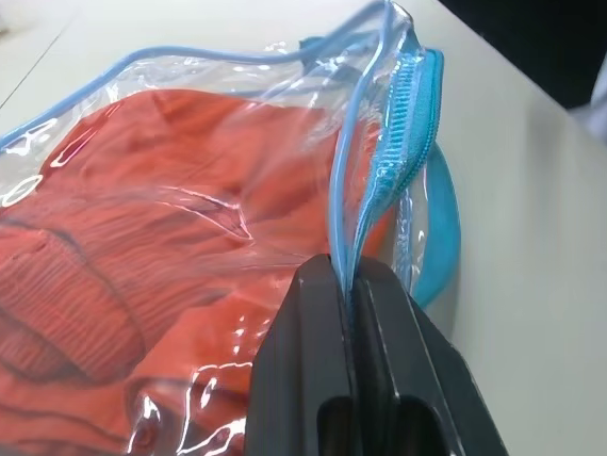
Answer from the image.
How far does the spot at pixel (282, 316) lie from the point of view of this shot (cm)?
Measured from the camera, the spot at pixel (282, 316) is 7.1cm away.
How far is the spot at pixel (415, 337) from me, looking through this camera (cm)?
From the viewpoint of this photo, the spot at pixel (415, 337) is 6.5cm away.
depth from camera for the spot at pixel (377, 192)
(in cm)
The spot at pixel (377, 192) is at a depth of 9.2cm.
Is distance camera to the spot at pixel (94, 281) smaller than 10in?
yes
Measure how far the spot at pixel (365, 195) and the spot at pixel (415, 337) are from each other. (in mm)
distance from the spot at pixel (365, 195) to the spot at pixel (415, 337) is roughly 37mm
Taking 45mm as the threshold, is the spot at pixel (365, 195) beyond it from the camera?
yes
